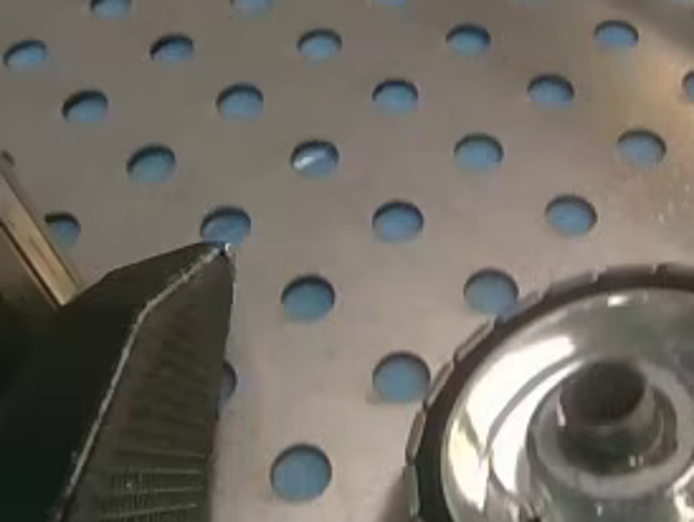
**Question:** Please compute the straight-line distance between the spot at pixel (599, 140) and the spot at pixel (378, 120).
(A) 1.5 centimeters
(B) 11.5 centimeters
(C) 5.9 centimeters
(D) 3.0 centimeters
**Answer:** D

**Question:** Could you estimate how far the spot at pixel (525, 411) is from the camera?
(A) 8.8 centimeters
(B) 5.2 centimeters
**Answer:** A

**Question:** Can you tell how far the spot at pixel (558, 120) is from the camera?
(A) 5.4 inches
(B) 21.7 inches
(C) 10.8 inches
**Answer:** A

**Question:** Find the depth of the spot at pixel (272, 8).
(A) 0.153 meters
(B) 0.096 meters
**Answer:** A

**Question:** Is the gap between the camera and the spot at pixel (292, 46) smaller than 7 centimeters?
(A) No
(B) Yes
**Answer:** A

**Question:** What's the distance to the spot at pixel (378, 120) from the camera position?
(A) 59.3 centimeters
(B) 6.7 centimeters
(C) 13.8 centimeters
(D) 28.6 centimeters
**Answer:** C

